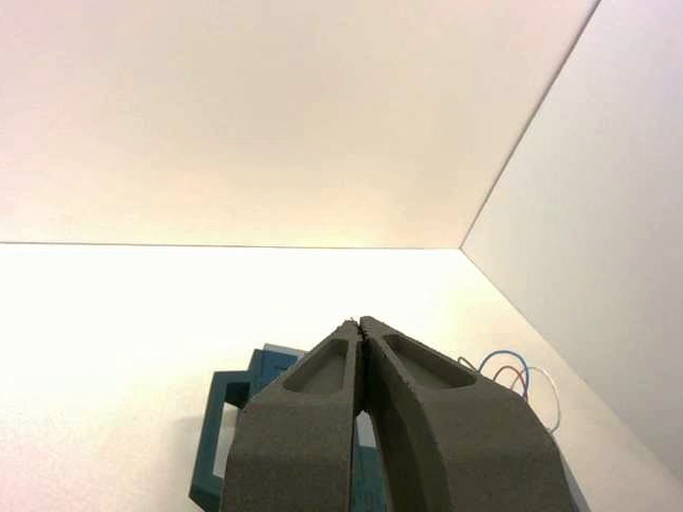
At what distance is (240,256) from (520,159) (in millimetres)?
515

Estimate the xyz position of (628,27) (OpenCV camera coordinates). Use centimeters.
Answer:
(40.4, -32.3, 65.8)

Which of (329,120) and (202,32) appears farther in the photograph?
(329,120)

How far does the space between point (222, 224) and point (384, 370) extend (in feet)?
2.07

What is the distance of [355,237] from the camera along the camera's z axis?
828 millimetres

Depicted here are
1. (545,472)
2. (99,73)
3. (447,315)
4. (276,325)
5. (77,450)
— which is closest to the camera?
(545,472)

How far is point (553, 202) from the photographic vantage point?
2.523ft

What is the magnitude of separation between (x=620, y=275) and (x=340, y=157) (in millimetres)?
443

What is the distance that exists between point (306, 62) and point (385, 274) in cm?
38.2

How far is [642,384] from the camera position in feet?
2.14

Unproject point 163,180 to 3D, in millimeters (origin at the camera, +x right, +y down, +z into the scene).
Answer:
(-241, -102, 619)

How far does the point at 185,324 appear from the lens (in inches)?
22.71

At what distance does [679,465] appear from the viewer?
0.61m

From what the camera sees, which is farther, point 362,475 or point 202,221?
point 202,221

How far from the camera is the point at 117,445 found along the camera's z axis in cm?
43.3

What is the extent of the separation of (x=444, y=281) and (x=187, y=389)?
518 millimetres

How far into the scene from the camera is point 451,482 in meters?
0.07

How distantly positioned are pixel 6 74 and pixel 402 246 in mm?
655

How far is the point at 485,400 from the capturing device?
8.3 cm

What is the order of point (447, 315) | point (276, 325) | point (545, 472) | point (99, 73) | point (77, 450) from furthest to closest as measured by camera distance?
point (447, 315), point (276, 325), point (99, 73), point (77, 450), point (545, 472)

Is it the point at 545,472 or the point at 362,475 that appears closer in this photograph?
the point at 545,472

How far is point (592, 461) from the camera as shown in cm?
61.7

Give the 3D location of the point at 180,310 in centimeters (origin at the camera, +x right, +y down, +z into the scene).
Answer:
(-20.8, 7.1, 59.3)
